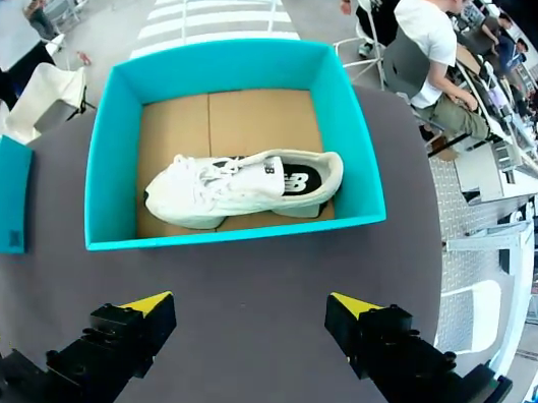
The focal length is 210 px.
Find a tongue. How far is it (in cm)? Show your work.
Location: (264, 176)
Edge pixels: (233, 176), (283, 176)
Size in the image = 283 − 233 = 50 px
Physical size ≈ 6.2 cm
Distance from the camera = focal length × physical size / size in the image = 210 × 6.2 / 50 = 26.0 cm
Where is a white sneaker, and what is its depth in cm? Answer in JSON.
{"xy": [194, 192], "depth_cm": 27.2}
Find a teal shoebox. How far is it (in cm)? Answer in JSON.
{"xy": [227, 65], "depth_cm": 30.1}
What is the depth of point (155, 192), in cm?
28.8
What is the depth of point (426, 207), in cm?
37.9
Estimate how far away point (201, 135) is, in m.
0.363
